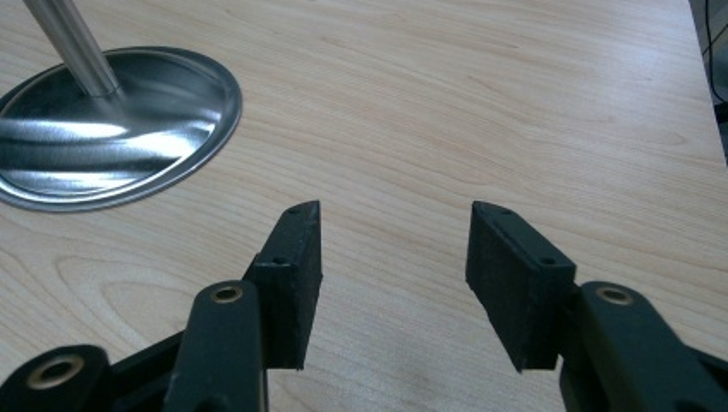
> How far does pixel <656, 199> sit from pixel <208, 273>?
a) 142mm
b) 232mm
c) 378mm
b
> please estimate depth for pixel <115, 30>
a) 282mm
b) 430mm
c) 186mm
a
> how about pixel <364, 381>, is it farther than 200mm from the camera
a) No
b) Yes
a
> Check which of pixel <656, 199> and pixel <126, 309> is farther from the camera.
a) pixel <656, 199>
b) pixel <126, 309>
a
